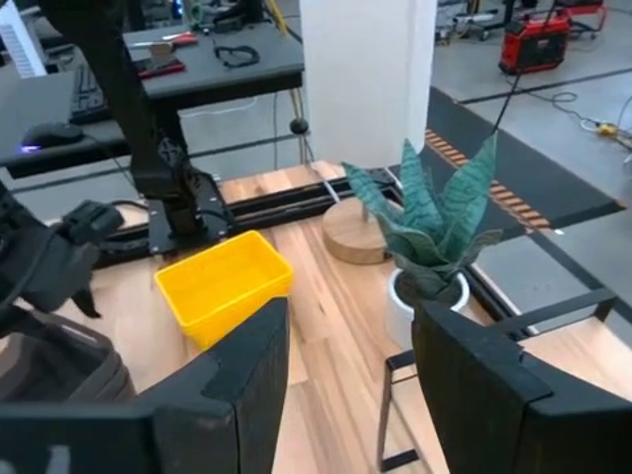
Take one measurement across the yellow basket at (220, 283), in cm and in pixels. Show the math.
Real size ≈ 16.8 cm
Opposite edges: (173, 315), (280, 254)
Size in the image = √((280 − 173)² + (315 − 254)²) = 123 px
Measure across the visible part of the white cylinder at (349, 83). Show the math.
Real size ≈ 14.7 cm
Opposite edges: (306, 83), (429, 83)
Size in the image = 429 − 306 = 123 px
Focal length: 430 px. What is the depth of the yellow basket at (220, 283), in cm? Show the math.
Depth = focal length × real size / size in the image = 430 × 16.8 / 123 = 58.7 cm
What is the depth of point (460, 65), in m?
3.704
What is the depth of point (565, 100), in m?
2.992
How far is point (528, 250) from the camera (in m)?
1.849
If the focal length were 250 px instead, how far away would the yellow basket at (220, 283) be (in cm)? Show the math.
Depth = focal length × real size / size in the image = 250 × 16.8 / 123 = 34.1 cm
